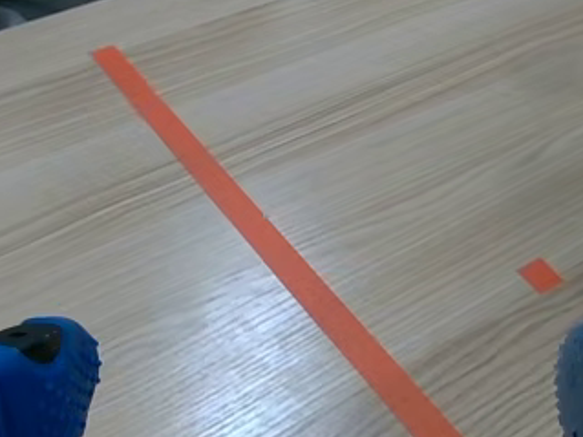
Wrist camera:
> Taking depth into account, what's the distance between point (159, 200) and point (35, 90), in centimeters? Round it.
15
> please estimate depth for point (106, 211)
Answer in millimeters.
431
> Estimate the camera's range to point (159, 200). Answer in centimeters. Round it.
44
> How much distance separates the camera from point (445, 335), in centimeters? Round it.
38
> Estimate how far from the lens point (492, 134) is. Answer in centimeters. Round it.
50
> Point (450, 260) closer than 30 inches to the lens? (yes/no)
yes
